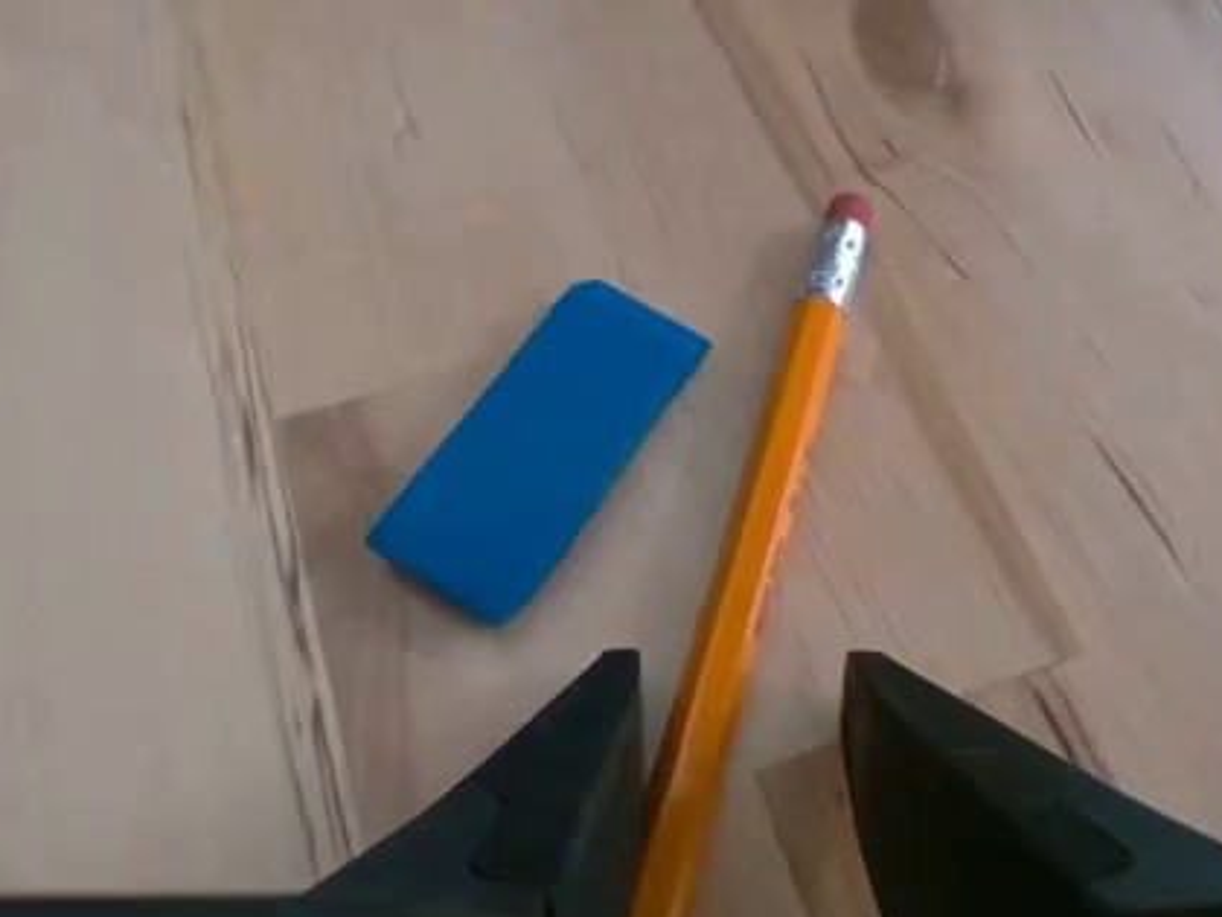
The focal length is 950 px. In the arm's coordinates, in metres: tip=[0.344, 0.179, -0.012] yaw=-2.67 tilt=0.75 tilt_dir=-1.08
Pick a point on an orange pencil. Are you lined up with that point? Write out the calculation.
Orange pencil: at (752, 540)
Where the gripper would land, going straight down: (757, 684)
Offset right in the picture ~ -0.001 m
Offset up in the picture ~ 0.016 m
Picture right, in the arm's axes = (cos(yaw), sin(yaw)) = (cos(-2.67), sin(-2.67)) = (-0.891, -0.454)
Picture up, in the arm's axes = (-sin(yaw), cos(yaw)) = (0.454, -0.891)
Move = offset right * picture right + offset up * picture up = -0.001 * (-0.891, -0.454) + 0.016 * (0.454, -0.891) = (0.008, -0.014) m
Goal = tip + move = (0.344, 0.179) + (0.008, -0.014) = (0.352, 0.165) m
Length of the move = sqrt(0.008**2 + (-0.014)**2) = 0.016 m
Lined up (within 0.02 m)? 0.016 < 0.02, so yes
